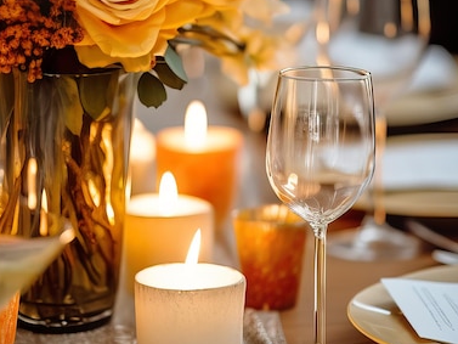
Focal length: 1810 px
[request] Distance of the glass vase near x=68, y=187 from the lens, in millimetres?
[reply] 1196 mm
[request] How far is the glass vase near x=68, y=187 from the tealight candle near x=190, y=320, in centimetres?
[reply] 13.9 cm
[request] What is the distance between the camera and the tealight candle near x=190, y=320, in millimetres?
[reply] 1110 mm
